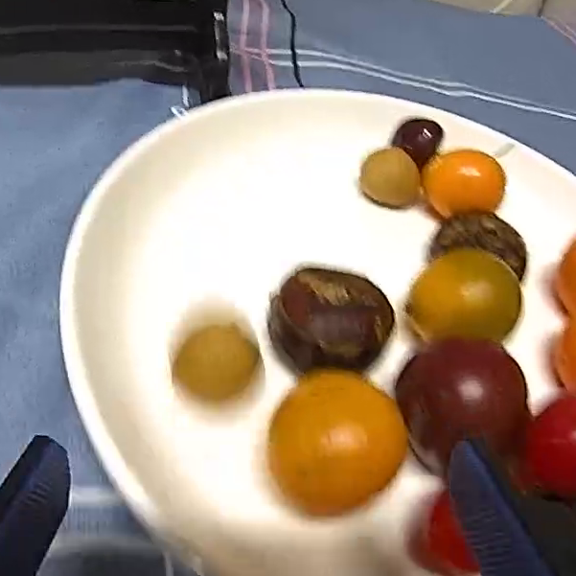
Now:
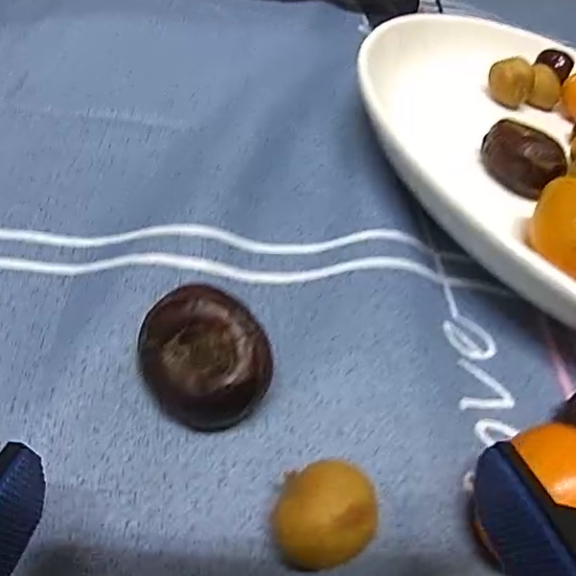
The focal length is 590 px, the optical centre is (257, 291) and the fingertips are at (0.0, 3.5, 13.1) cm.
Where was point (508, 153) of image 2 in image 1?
[293, 333]
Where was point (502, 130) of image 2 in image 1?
[293, 292]
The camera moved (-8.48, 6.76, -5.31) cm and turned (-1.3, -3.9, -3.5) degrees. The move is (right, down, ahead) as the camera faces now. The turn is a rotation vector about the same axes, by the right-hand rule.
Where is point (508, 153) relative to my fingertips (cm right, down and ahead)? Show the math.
Match in image 1: (293, 333)
Lens distortion: too large to triangulate
Depth ≈ 23.2 cm
Right of the camera ≈ 10.8 cm
Down from the camera ≈ -5.9 cm
Offset = (right, down, depth) − fingertips = (10.8, -5.9, 23.2) − (0.0, 3.5, 13.1) = (10.8, -9.4, 10.1) cm
Is that point where the fingertips would close? no
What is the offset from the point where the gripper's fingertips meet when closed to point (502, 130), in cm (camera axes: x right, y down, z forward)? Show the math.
Match in image 1: (293, 292)
Lens distortion: too large to triangulate
Depth ≈ 23.8 cm
Right of the camera ≈ 10.9 cm
Down from the camera ≈ -7.1 cm
Offset = (right, down, depth) − fingertips = (10.9, -7.1, 23.8) − (0.0, 3.5, 13.1) = (10.9, -10.6, 10.7) cm
Is that point where the fingertips would close? no
